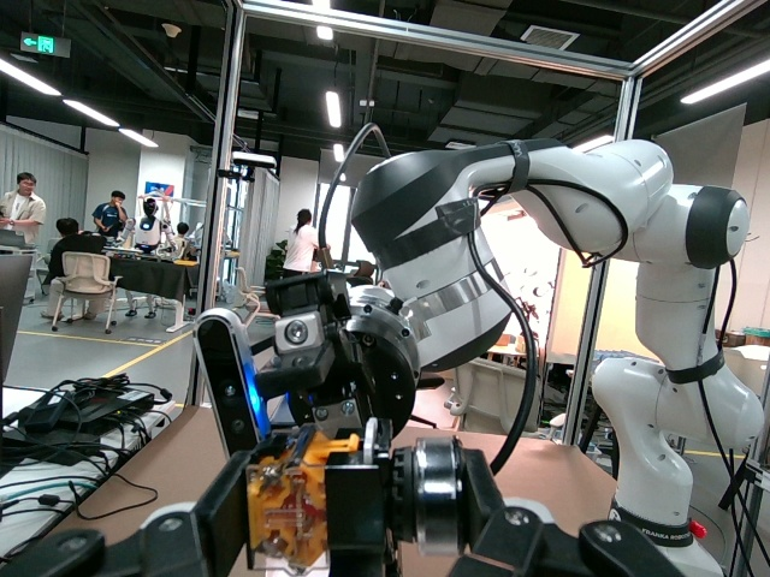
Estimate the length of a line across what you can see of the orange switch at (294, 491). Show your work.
Physical size ≈ 2.5 cm
Opposite edges: (246, 476), (325, 501)
Apparent size = √((325 − 246)² + (501 − 476)²) = 83 px
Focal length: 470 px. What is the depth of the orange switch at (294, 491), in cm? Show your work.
Depth = focal length × physical size / apparent size = 470 × 2.5 / 83 = 14.2 cm
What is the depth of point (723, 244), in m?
0.538
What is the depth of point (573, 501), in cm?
110.3
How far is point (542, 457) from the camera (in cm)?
136.2
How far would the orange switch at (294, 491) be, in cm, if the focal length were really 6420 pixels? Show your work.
Depth = focal length × physical size / apparent size = 6420 × 2.5 / 83 = 193.4 cm
